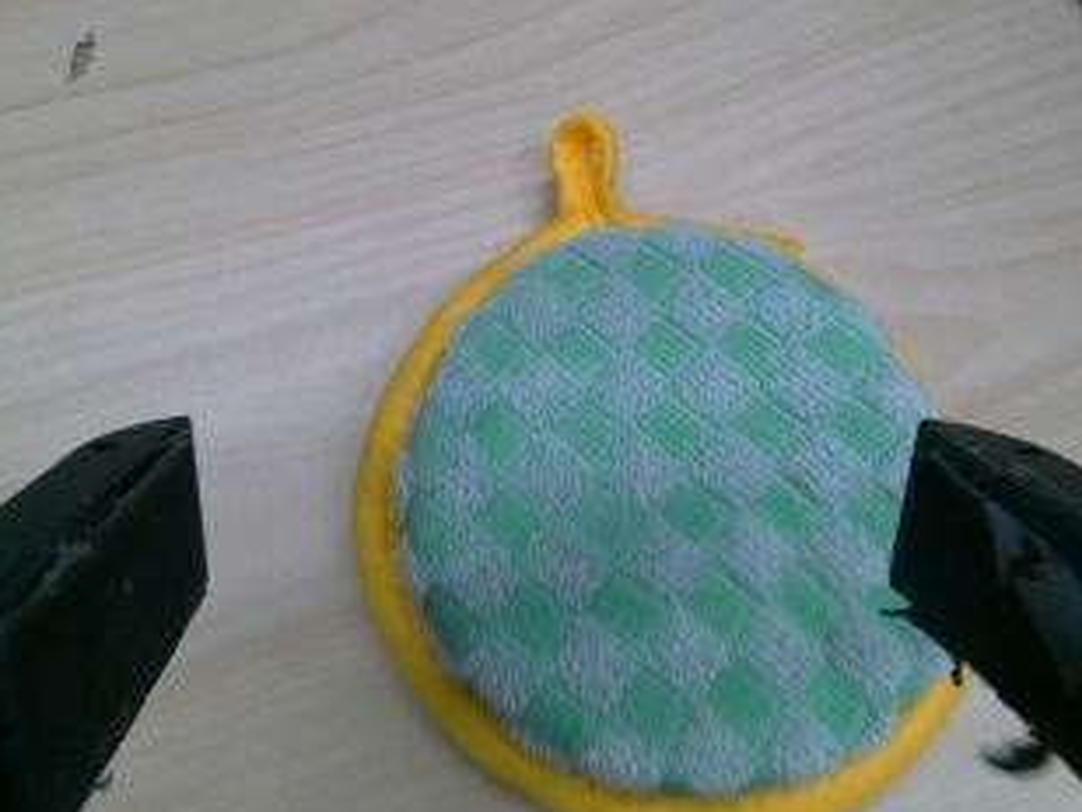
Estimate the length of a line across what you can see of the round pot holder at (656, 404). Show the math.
Physical span ~ 12.1 cm
Edge pixels: (412, 350), (947, 716)
Apparent span = sqrt((947 - 412)**2 + (716 - 350)**2) = 648 px
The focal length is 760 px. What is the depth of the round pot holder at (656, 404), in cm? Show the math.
Distance from the camera = focal length * physical span / apparent span = 760 * 12.1 / 648 = 14.2 cm
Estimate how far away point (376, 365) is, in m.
0.17
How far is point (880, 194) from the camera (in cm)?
18.8
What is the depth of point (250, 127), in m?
0.19
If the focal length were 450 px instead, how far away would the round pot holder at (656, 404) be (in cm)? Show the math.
Distance from the camera = focal length * physical span / apparent span = 450 * 12.1 / 648 = 8.4 cm
